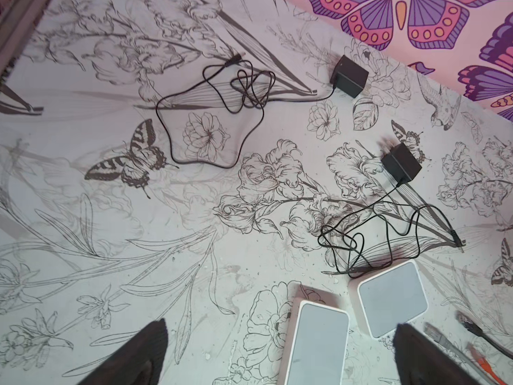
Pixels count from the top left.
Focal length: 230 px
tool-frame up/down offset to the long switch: Down: 17.7 centimeters.
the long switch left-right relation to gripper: Right.
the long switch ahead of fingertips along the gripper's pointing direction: 10.3 centimeters.
